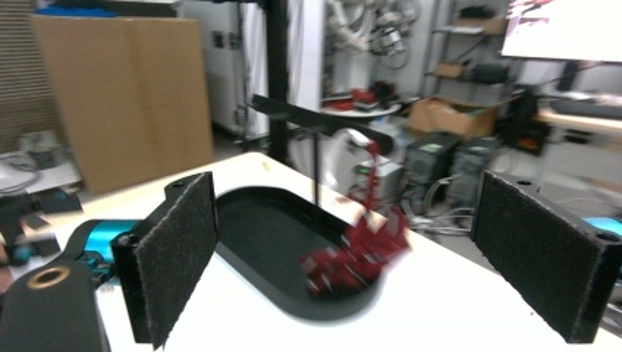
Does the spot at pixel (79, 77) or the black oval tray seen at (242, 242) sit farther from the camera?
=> the spot at pixel (79, 77)
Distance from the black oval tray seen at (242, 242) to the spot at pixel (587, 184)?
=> 2.47 meters
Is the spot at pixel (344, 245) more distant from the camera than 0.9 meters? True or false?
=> false
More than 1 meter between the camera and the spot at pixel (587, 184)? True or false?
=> true
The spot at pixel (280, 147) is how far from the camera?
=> 1.52 meters
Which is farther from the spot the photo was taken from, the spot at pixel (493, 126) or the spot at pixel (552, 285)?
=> the spot at pixel (493, 126)
